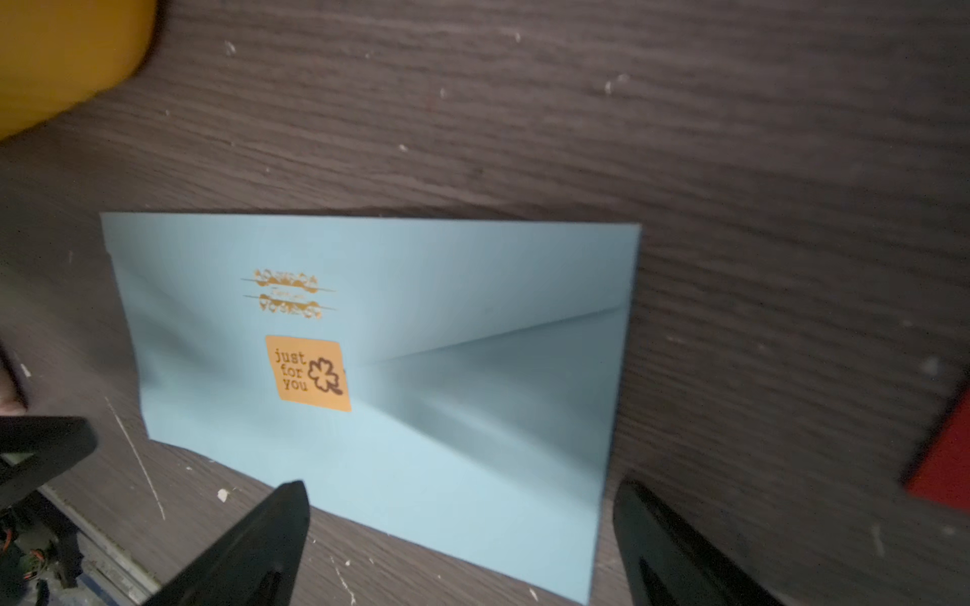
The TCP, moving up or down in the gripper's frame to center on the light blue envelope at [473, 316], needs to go 4.1 centimetres up.
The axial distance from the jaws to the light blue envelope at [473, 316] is 2.4 centimetres.
